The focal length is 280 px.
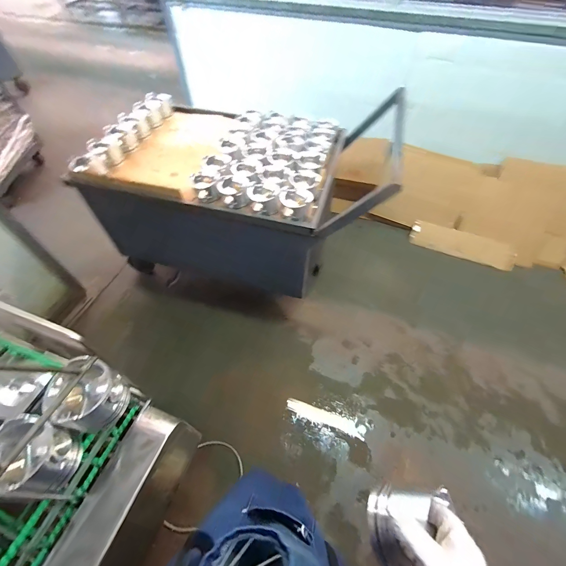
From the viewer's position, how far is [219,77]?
2.05 meters

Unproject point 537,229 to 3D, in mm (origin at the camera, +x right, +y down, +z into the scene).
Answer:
(1555, -329, 1724)

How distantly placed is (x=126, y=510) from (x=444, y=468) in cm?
120.6

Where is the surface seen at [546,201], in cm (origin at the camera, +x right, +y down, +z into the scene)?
(154.1, -47.6, 164.9)

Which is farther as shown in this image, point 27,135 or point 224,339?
point 27,135

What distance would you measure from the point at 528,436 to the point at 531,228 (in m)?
1.21

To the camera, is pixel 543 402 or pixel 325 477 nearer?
pixel 325 477

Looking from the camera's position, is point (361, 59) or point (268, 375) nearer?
point (268, 375)

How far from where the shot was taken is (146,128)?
135.4 cm

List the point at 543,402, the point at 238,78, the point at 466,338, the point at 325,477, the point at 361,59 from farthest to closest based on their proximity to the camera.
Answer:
1. the point at 238,78
2. the point at 361,59
3. the point at 466,338
4. the point at 543,402
5. the point at 325,477

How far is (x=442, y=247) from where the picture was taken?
189.9 cm

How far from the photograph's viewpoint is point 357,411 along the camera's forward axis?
1291 mm

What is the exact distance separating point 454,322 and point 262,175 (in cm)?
134.6

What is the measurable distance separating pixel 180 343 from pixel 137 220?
68.8cm

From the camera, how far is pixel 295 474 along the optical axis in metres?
1.17

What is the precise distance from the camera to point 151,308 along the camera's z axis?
1626 millimetres

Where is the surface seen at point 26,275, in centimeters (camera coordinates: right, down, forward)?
(-117.8, -3.5, 129.5)

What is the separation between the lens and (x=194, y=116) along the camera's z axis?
4.522ft

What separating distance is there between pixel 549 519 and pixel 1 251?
244.4cm

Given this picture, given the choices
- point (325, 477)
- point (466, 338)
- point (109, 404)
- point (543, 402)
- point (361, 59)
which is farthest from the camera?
point (361, 59)

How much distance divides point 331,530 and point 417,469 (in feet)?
1.38

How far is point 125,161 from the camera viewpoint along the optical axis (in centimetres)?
126.5

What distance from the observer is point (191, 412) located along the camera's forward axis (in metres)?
1.44
